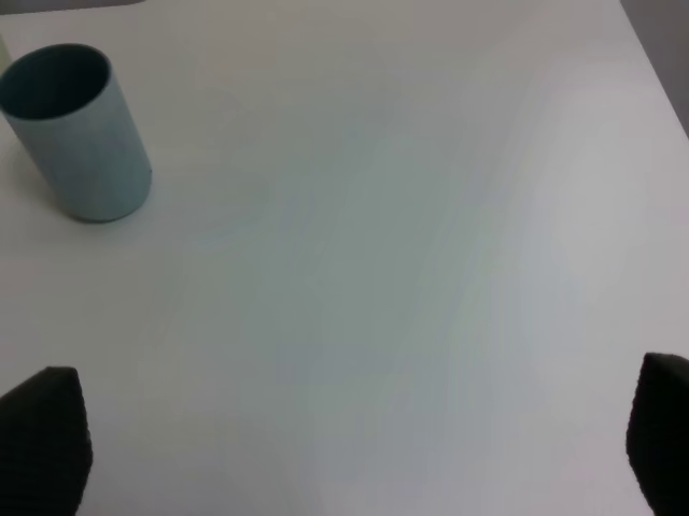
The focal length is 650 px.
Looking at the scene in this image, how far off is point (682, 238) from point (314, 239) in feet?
0.766

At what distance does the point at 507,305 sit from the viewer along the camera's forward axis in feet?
1.281

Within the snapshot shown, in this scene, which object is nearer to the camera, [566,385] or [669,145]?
[566,385]

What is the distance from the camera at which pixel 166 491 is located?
0.333 m

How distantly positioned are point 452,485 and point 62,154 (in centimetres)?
28.7

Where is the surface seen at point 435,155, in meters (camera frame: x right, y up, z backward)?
(0.067, 0.077, -0.468)

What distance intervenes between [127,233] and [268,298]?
0.366 feet

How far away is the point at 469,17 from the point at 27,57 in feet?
1.161

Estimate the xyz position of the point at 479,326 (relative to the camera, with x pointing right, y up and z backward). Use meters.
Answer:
(0.081, -0.038, -0.383)

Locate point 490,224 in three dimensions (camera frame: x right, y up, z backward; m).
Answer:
(0.098, 0.025, -0.428)

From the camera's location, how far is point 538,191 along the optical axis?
0.443 m

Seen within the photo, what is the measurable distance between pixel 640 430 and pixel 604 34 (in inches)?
20.07

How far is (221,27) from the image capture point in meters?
0.569

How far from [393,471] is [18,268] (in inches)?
10.65

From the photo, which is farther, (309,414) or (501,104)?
(501,104)

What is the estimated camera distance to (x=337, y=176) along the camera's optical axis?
459 millimetres

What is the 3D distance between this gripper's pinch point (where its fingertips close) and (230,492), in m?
0.237

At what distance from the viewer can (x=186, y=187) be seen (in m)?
0.458

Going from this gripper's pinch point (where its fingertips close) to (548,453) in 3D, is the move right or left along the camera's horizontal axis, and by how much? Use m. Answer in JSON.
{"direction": "right", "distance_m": 0.102}

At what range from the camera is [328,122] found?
493 mm

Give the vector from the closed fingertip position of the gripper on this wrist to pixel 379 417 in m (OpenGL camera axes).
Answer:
(0.016, -0.054, -0.232)

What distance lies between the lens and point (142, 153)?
439 millimetres

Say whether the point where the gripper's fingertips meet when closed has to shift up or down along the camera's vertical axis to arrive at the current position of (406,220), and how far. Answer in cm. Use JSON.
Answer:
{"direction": "up", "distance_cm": 5.8}

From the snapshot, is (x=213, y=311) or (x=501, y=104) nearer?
(x=213, y=311)

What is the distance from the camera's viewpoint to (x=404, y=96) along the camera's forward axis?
0.507m
